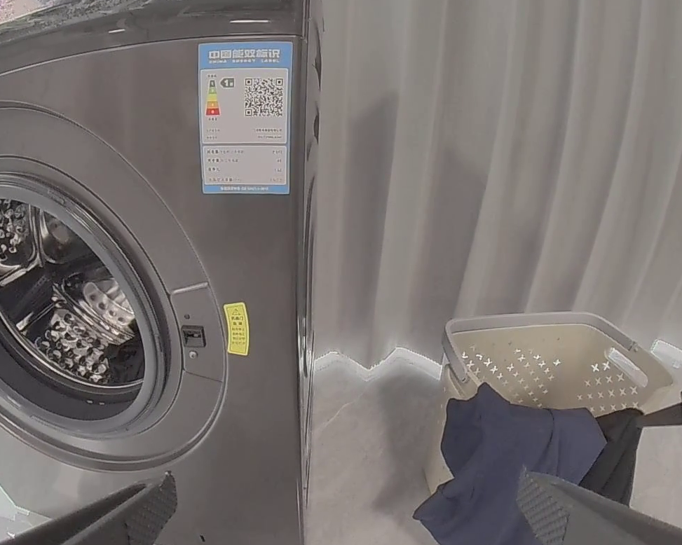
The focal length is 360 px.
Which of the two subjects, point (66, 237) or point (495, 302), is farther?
point (495, 302)

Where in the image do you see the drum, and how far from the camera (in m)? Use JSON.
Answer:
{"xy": [53, 299], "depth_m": 0.611}

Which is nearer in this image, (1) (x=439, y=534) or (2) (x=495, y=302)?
(1) (x=439, y=534)

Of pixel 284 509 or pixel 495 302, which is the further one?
pixel 495 302

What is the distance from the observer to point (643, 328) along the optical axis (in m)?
1.04

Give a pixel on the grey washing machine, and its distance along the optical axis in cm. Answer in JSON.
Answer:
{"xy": [130, 222], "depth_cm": 28.4}

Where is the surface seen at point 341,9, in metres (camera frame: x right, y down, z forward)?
(0.000, -0.576, 0.698)

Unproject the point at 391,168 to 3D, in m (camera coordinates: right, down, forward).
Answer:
(0.110, -0.229, 0.779)

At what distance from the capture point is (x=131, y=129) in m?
0.24

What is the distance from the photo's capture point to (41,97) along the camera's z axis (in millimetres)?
228

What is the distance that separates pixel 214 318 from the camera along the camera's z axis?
316 mm

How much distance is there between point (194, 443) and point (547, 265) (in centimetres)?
91.8

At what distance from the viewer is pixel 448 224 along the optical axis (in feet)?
2.95

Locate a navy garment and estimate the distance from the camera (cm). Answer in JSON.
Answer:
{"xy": [493, 466], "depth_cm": 39.2}

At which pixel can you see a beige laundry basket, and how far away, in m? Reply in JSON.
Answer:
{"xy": [566, 354], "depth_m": 0.680}

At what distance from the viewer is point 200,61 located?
0.23 meters

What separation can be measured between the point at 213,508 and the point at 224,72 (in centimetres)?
51.9

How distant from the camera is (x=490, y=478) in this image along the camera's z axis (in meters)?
0.40

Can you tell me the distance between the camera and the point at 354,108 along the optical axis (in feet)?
2.62

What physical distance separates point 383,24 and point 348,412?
89.2 centimetres

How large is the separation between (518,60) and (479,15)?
135mm
